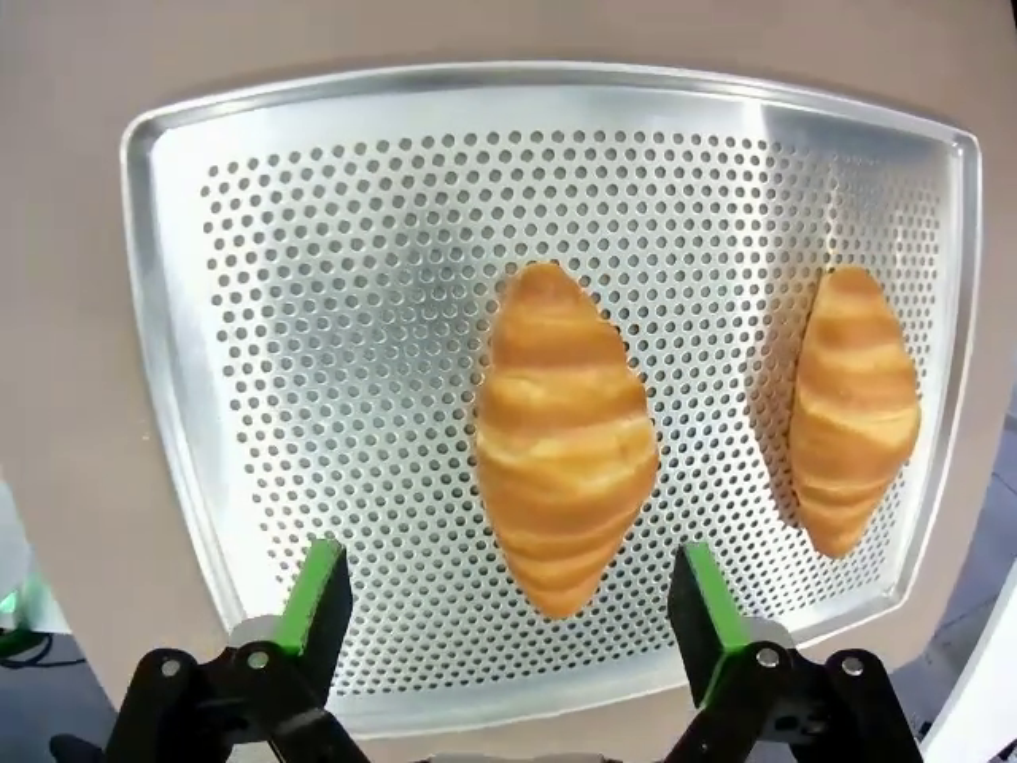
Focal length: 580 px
How far is it from the perforated metal tray at pixel (329,229) over to the bread at pixel (566,441)? [centimeters] Round it.

11 cm

width check, the bread at pixel (566,441) vs 9 cm: is it wider
Reply YES or NO.

NO

Depth of the bread at pixel (566,441) from the viewer? [centimeters] Round it.

19 cm

